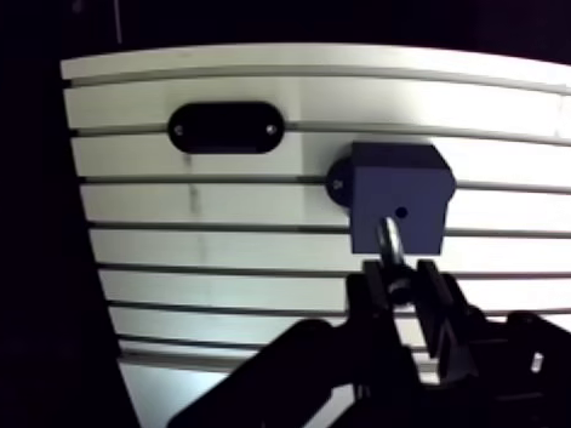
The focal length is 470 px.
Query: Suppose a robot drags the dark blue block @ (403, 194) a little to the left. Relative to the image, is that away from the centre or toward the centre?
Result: toward the centre
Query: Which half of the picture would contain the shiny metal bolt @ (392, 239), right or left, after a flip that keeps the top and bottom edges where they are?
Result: left
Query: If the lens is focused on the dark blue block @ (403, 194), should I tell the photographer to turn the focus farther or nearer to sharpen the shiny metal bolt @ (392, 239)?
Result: nearer
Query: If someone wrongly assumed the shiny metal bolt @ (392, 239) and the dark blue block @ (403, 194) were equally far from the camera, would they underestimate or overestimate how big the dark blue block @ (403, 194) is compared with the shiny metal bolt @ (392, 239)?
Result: underestimate
